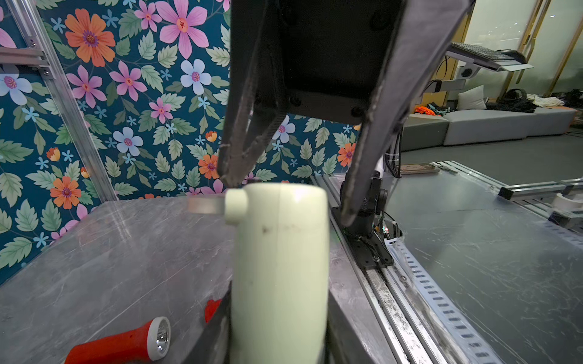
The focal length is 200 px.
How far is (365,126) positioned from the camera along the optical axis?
0.256 feet

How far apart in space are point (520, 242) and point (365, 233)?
0.350m

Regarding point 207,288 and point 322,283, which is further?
point 207,288

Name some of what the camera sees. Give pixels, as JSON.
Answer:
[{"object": "pale flashlight", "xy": [280, 267]}, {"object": "grey sofa", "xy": [492, 124]}]

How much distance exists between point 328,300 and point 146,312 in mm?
412

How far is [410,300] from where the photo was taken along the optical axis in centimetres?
34.9

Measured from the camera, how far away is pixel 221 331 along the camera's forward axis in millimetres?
69

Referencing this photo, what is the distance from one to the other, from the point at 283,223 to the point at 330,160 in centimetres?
71.2

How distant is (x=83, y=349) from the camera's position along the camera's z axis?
271mm

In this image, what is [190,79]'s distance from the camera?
1.961 feet

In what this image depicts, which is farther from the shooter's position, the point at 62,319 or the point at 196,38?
the point at 196,38

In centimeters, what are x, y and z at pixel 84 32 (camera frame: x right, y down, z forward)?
(-51.4, -37.0, 53.2)

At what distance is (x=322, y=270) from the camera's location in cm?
7.3

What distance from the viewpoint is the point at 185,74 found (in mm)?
591

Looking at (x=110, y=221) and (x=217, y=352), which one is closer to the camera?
(x=217, y=352)

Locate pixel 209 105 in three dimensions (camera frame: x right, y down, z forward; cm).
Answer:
(-22.2, -22.5, 63.0)

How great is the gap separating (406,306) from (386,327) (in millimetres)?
55

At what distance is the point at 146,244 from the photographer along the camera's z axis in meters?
0.514
